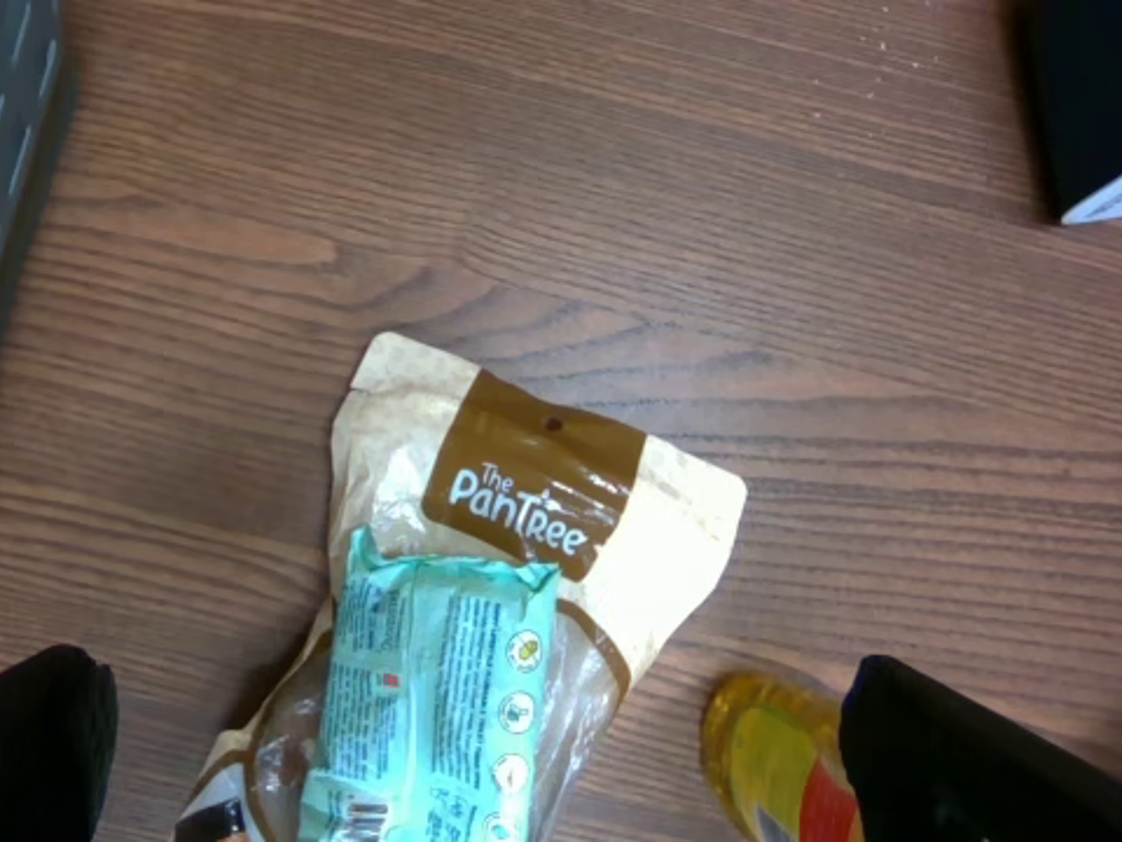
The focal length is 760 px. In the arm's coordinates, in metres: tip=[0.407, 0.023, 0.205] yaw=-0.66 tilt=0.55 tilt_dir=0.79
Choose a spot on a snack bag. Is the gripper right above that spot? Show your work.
Snack bag: at (480, 471)
Spot straight below the gripper: (425, 569)
Gap right in the image ≈ 0.019 m
Gap up in the image ≈ 0.033 m
Image right, in the arm's axes = (cos(yaw), sin(yaw)) = (cos(-0.66), sin(-0.66)) = (0.790, -0.613)
Image up, in the arm's axes = (-sin(yaw), cos(yaw)) = (0.613, 0.790)
Move = gap right * image right + gap up * image up = 0.019 * (0.790, -0.613) + 0.033 * (0.613, 0.790) = (0.035, 0.014) m
Goal = tip + move = (0.407, 0.023) + (0.035, 0.014) = (0.442, 0.037) m
Distance to move = sqrt(0.035^2 + 0.014^2) = 0.038 m
Lined up (within 0.02 m)? 0.038 >= 0.02, so no
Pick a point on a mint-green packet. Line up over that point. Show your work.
Mint-green packet: at (424, 763)
Spot straight below the gripper: (425, 569)
Gap right in the image ≈ 0.001 m
Gap up in the image ≈ -0.063 m
Image right, in the arm's axes = (cos(yaw), sin(yaw)) = (cos(-0.66), sin(-0.66)) = (0.790, -0.613)
Image up, in the arm's axes = (-sin(yaw), cos(yaw)) = (0.613, 0.790)
Move = gap right * image right + gap up * image up = 0.001 * (0.790, -0.613) + (-0.063) * (0.613, 0.790) = (-0.038, -0.050) m
Goal = tip + move = (0.407, 0.023) + (-0.038, -0.050) = (0.369, -0.027) m
Distance to move = sqrt((-0.038)^2 + (-0.050)^2) = 0.063 m
Lined up before the move (within 0.02 m)? 0.063 >= 0.02, so no
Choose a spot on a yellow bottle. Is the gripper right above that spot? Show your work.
Yellow bottle: at (772, 758)
Spot straight below the gripper: (425, 569)
Gap right in the image ≈ 0.117 m
Gap up in the image ≈ -0.062 m
Image right, in the arm's axes = (cos(yaw), sin(yaw)) = (cos(-0.66), sin(-0.66)) = (0.790, -0.613)
Image up, in the arm's axes = (-sin(yaw), cos(yaw)) = (0.613, 0.790)
Move = gap right * image right + gap up * image up = 0.117 * (0.790, -0.613) + (-0.062) * (0.613, 0.790) = (0.054, -0.121) m
Goal = tip + move = (0.407, 0.023) + (0.054, -0.121) = (0.461, -0.098) m
Distance to move = sqrt(0.054^2 + (-0.121)^2) = 0.133 m
Lined up (within 0.02 m)? 0.133 >= 0.02, so no
